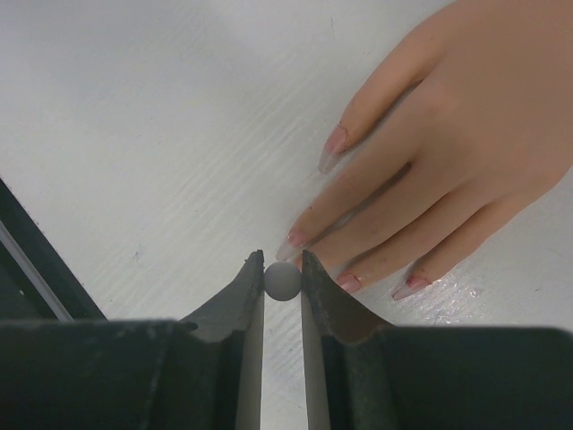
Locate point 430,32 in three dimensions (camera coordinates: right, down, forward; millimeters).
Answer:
(58, -76, 142)

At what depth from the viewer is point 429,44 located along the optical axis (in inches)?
5.56

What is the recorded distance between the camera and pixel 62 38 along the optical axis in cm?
21.3

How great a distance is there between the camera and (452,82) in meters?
0.13

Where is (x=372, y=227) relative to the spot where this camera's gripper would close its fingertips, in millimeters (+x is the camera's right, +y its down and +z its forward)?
(39, -14, 7)

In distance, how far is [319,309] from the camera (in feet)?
0.28

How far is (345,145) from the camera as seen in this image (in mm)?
166

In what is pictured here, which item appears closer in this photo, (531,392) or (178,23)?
(531,392)

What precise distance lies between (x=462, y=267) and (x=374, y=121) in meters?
0.08

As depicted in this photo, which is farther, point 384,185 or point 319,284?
point 384,185

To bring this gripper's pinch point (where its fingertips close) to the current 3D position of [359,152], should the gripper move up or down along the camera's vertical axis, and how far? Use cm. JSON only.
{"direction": "up", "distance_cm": 4.7}

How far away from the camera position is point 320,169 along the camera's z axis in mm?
179

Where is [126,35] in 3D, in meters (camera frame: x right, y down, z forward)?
(-0.094, -0.107, 0.202)

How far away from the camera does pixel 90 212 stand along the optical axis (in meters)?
0.21

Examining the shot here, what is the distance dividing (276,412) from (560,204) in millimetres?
177

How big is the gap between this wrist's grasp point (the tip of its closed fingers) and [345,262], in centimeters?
3.8

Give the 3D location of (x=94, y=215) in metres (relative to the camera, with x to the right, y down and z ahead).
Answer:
(-0.118, -0.003, 0.212)

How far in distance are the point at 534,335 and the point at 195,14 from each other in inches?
8.45

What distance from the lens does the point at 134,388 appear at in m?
0.03

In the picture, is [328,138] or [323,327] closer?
[323,327]

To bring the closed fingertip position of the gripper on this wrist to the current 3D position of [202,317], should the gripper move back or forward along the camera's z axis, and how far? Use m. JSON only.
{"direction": "back", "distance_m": 0.068}

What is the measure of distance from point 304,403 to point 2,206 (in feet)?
0.77

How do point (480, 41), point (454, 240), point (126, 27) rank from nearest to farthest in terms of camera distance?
point (480, 41)
point (454, 240)
point (126, 27)

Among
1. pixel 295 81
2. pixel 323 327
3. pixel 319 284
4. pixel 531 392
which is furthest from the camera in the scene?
pixel 295 81

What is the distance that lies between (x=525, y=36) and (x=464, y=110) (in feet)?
0.10

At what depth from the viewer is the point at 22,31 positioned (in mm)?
219

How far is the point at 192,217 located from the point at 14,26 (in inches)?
6.78
